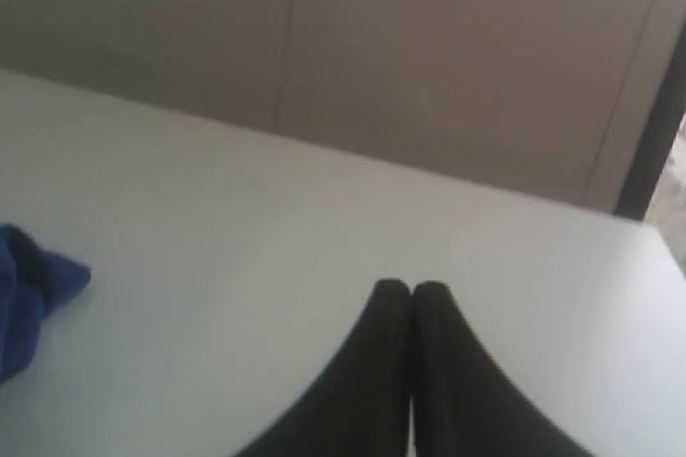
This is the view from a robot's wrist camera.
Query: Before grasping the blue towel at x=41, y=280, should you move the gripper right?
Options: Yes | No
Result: No
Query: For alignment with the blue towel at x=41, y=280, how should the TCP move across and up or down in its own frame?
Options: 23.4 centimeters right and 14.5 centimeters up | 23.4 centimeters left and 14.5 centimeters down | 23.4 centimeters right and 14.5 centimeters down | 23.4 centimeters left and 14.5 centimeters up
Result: 23.4 centimeters left and 14.5 centimeters down
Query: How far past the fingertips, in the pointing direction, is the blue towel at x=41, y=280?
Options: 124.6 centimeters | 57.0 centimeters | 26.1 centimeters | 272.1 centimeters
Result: 26.1 centimeters
